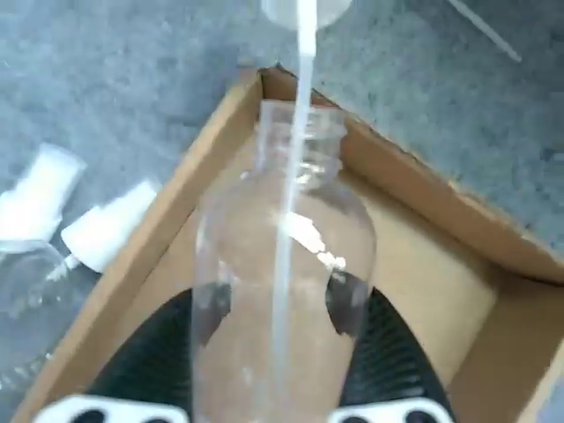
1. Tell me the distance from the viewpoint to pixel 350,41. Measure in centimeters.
18 cm
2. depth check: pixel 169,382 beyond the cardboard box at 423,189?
No
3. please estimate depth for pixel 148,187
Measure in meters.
0.17 m
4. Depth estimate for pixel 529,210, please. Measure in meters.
0.19 m
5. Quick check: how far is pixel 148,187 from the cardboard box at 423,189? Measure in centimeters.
11 cm
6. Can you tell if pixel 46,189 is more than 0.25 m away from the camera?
No
